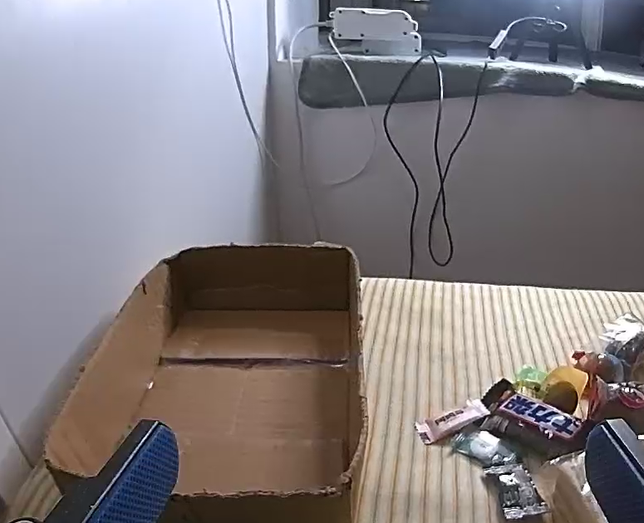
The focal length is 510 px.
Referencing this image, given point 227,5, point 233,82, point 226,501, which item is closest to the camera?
point 226,501

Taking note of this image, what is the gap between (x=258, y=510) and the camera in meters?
0.213

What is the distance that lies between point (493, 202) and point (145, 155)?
1.731 ft

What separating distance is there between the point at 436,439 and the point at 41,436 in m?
0.282

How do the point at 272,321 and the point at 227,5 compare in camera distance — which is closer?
the point at 272,321

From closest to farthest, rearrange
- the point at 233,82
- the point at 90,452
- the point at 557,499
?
1. the point at 557,499
2. the point at 90,452
3. the point at 233,82

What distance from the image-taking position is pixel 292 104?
771 millimetres

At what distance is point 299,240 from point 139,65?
19.34 inches

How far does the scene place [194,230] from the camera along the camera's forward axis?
22.63 inches

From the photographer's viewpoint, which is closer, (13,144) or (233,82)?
(13,144)

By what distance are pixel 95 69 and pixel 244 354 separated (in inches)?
10.20

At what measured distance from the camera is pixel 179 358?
39.7 cm

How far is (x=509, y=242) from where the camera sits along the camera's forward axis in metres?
0.780

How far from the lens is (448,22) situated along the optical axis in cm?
141.2

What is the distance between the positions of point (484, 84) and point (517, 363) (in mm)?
471

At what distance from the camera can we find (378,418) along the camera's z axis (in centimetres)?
33.7

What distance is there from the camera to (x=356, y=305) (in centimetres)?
35.6

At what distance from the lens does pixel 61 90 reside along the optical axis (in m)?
0.325

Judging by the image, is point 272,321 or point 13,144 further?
point 272,321

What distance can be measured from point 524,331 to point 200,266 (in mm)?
291

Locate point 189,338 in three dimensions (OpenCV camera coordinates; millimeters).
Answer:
(-112, 63, 418)

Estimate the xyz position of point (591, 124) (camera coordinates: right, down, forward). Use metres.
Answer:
(0.400, -0.211, 0.676)

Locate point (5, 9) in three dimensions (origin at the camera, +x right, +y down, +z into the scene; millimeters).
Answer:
(-205, -158, 250)
